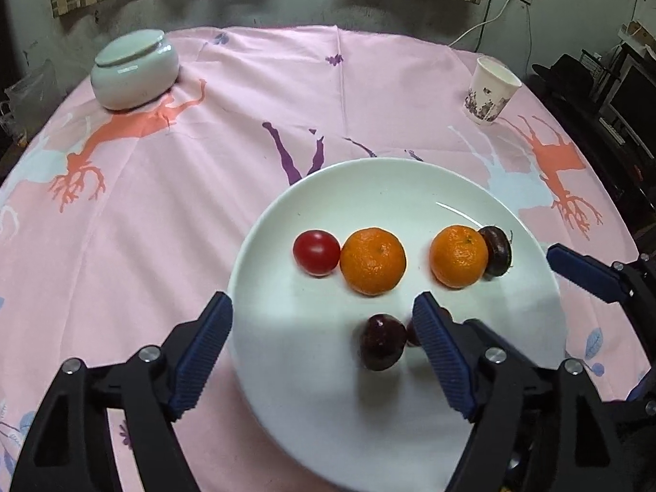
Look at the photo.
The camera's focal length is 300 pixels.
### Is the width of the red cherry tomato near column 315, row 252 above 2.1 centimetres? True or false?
True.

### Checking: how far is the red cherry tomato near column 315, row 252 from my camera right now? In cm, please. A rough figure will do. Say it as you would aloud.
Nineteen centimetres.

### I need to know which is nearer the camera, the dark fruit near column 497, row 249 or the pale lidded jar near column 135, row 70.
The dark fruit.

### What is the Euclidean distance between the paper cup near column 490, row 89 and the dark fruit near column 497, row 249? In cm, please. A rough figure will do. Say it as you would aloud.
Twenty-five centimetres.

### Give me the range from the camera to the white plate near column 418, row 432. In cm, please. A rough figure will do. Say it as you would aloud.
Fifteen centimetres.

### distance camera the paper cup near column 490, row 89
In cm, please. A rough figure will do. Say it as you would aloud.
Thirty-two centimetres.

